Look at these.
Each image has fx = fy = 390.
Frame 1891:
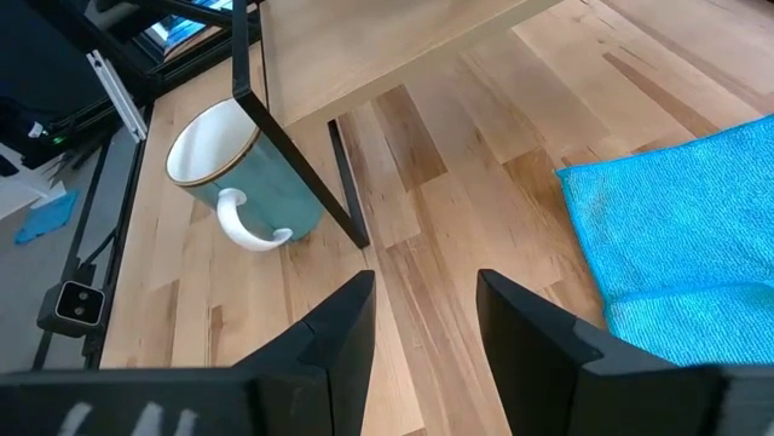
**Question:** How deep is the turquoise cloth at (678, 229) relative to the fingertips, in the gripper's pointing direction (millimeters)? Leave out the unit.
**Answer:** 147

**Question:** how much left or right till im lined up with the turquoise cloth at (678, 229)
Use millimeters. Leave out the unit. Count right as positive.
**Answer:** 179

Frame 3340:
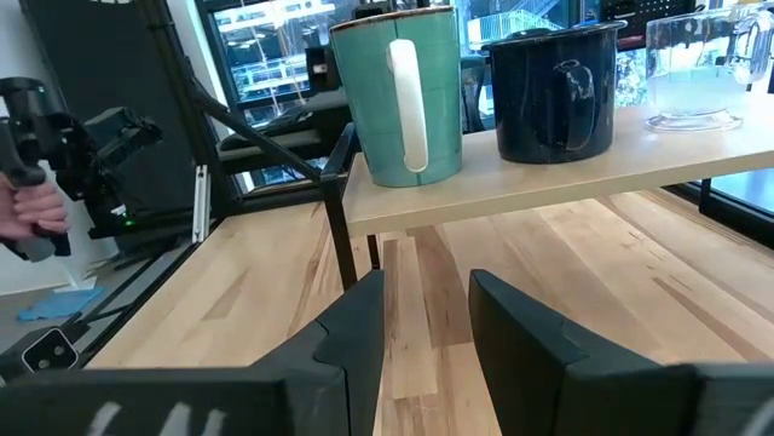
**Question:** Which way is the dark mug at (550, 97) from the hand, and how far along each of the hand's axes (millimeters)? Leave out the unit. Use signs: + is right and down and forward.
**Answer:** 95, -40, 183

